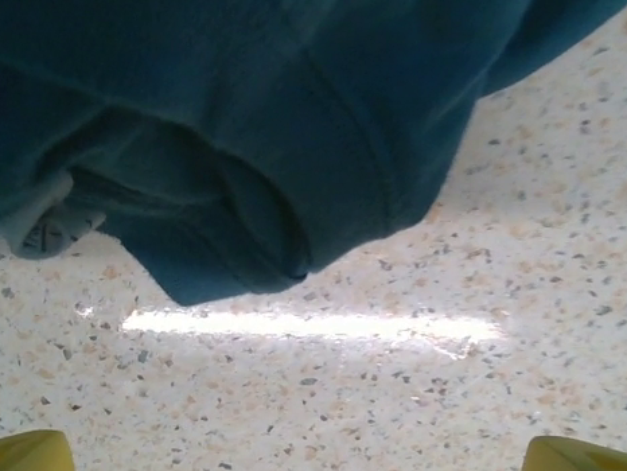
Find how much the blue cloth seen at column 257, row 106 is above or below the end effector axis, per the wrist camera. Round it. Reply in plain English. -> 6cm up in the tool frame.
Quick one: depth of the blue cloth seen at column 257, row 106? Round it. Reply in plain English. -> Looks like 7cm.
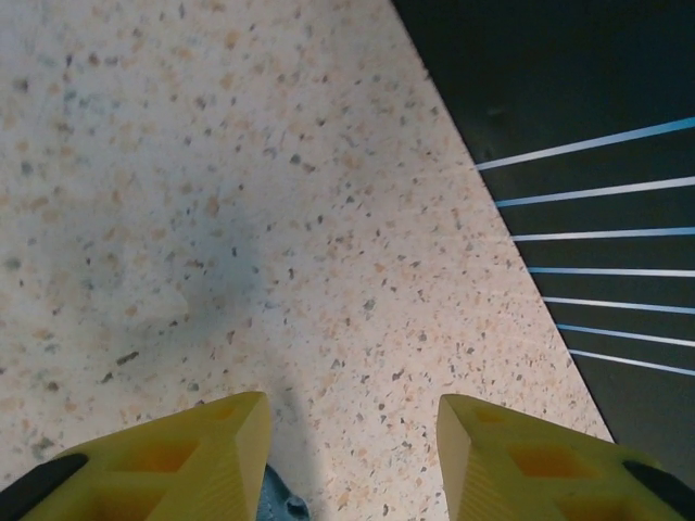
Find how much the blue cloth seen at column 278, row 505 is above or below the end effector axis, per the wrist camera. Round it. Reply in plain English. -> 4cm down in the tool frame.
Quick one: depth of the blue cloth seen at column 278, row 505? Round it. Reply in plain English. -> Looks like 12cm.
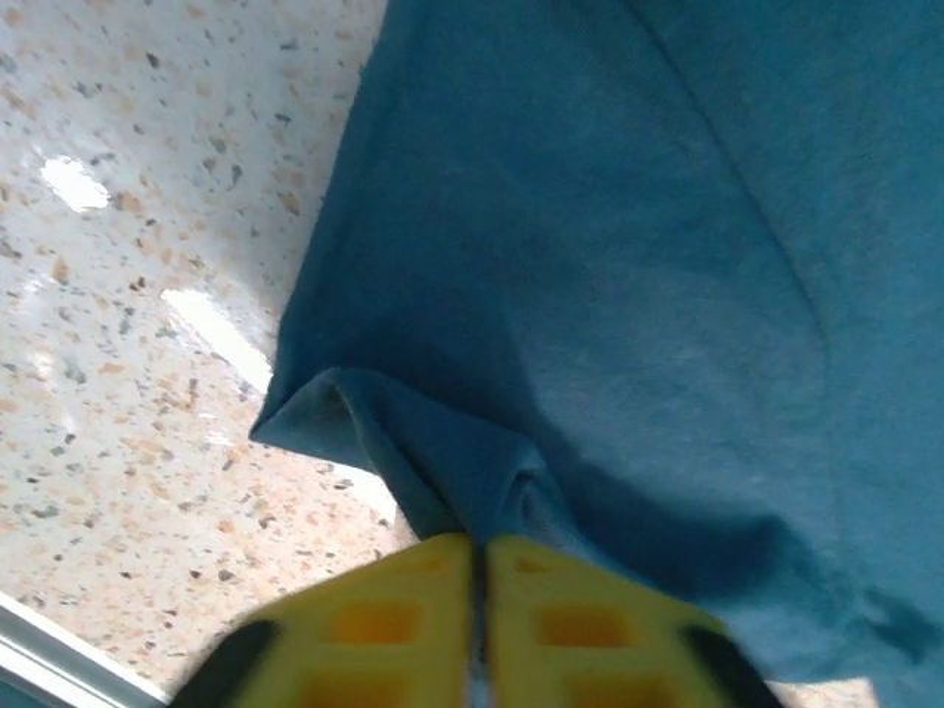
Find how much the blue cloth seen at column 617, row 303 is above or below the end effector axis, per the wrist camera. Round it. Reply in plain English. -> 3cm up in the tool frame.
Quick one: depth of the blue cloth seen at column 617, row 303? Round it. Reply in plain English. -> Looks like 12cm.
